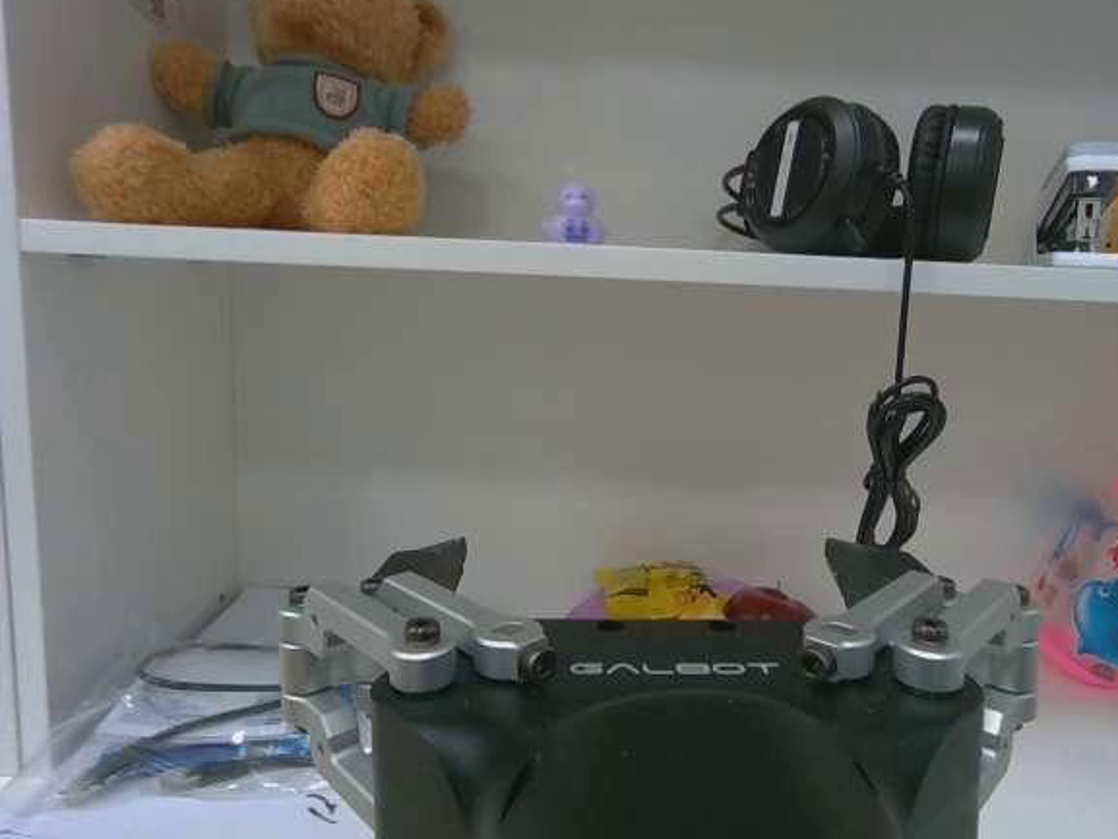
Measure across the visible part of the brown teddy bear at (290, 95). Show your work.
True size ~ 22.3 cm
Endpoints: (155, 89), (468, 103)
Apparent size = sqrt((468 - 155)**2 + (103 - 89)**2) = 313 px
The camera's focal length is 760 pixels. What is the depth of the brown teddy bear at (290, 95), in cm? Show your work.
Depth = focal length * true size / apparent size = 760 * 22.3 / 313 = 54.1 cm
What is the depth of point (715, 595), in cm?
60.0
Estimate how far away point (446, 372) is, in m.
0.669
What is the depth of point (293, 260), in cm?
42.4
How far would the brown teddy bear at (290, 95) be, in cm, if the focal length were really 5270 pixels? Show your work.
Depth = focal length * true size / apparent size = 5270 * 22.3 / 313 = 375.5 cm
